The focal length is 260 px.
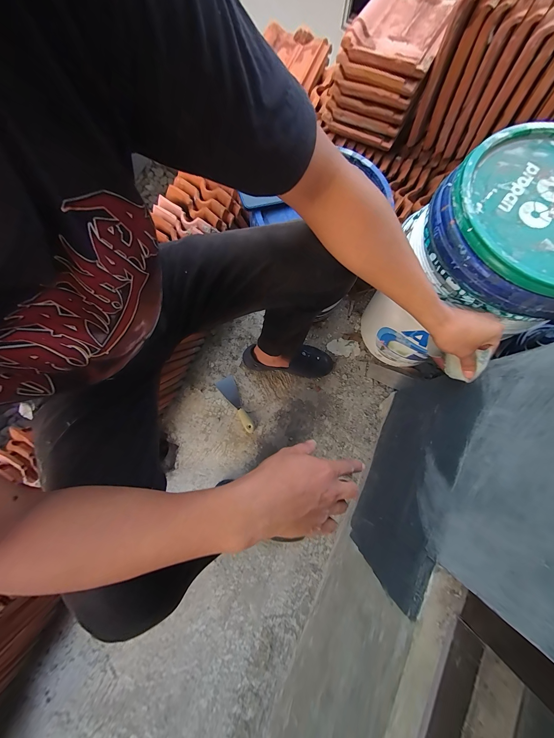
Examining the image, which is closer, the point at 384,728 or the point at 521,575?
the point at 521,575

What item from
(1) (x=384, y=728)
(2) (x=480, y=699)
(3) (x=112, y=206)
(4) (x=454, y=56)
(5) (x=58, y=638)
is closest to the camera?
(3) (x=112, y=206)

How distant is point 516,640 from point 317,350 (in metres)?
0.694

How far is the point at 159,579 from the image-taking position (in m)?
0.335

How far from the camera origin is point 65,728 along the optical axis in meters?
0.679

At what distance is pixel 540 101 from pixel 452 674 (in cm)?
106.1

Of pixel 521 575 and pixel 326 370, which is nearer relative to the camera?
pixel 521 575

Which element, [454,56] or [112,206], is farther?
[454,56]

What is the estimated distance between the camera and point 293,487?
26.2cm

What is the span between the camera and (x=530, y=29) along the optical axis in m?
0.493

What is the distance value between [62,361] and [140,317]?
0.107 m

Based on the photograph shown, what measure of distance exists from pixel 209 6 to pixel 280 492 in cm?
36.3

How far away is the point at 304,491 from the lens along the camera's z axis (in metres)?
0.263

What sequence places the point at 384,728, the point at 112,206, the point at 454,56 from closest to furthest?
1. the point at 112,206
2. the point at 384,728
3. the point at 454,56

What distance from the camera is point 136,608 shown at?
297 millimetres

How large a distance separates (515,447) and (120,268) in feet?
1.651

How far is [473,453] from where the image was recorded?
373 mm

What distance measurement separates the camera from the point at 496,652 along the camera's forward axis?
0.279m

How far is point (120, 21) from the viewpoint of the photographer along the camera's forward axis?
144mm

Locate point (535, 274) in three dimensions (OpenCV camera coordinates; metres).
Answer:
(0.369, -0.135, 0.373)

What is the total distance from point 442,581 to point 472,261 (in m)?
0.455

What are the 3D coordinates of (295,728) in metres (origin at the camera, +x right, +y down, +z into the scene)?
(0.038, 0.727, 0.527)

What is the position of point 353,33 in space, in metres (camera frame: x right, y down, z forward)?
(0.172, -0.753, 0.586)
